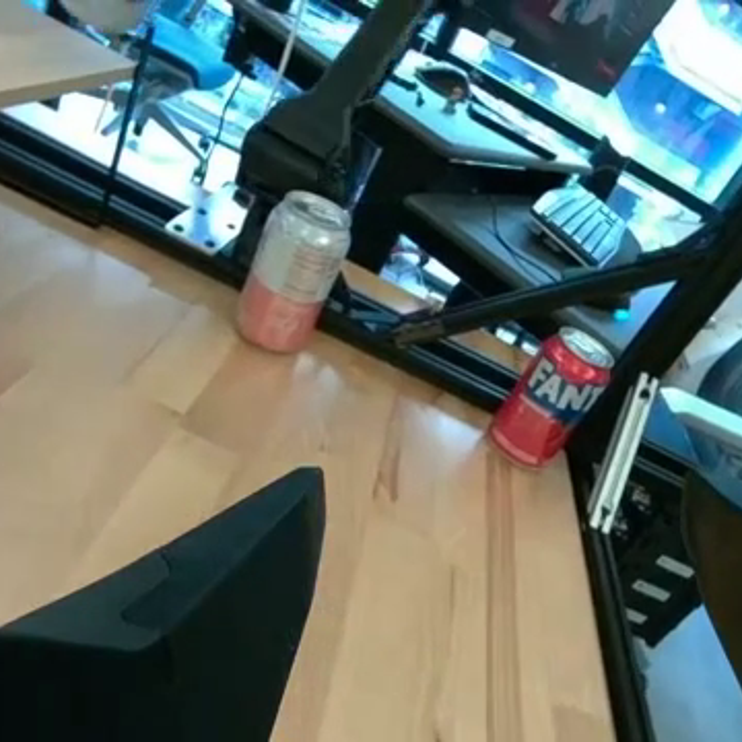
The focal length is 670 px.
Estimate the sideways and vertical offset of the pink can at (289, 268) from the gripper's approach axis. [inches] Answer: You'd move 5.0in to the left and 1.6in down.
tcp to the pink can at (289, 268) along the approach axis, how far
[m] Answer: 0.415m or so.
